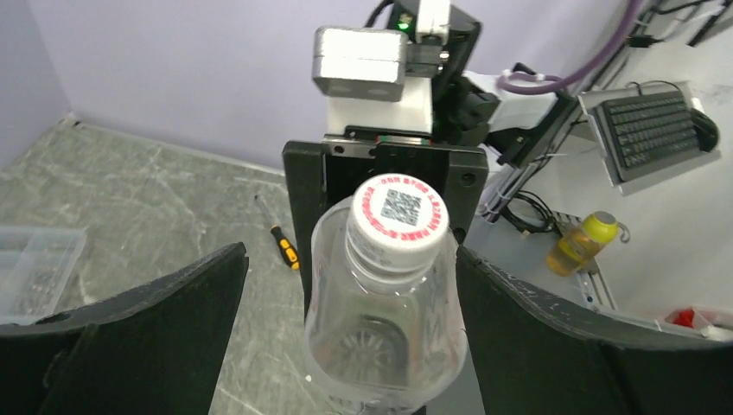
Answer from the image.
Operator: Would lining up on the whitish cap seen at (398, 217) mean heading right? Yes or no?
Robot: yes
